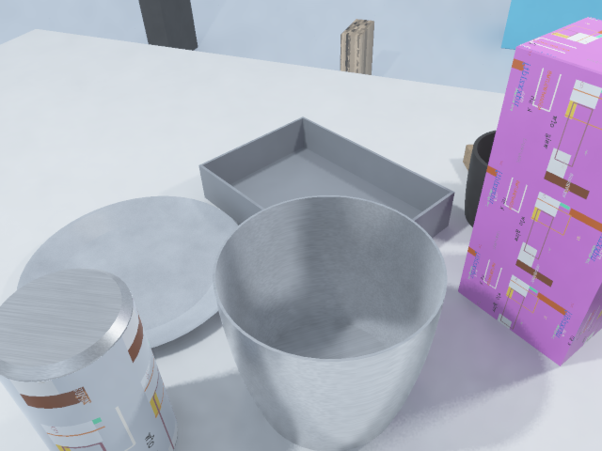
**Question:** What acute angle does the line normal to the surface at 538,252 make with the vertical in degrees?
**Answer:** 90°

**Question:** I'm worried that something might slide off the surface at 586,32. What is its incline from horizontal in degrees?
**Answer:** 0°

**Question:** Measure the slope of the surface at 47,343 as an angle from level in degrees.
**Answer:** 0°

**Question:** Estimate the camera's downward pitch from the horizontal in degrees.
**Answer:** 40°

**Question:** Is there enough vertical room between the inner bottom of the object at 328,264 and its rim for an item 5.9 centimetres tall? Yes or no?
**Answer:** yes

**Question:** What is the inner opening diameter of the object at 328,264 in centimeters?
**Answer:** 12.0 centimetres

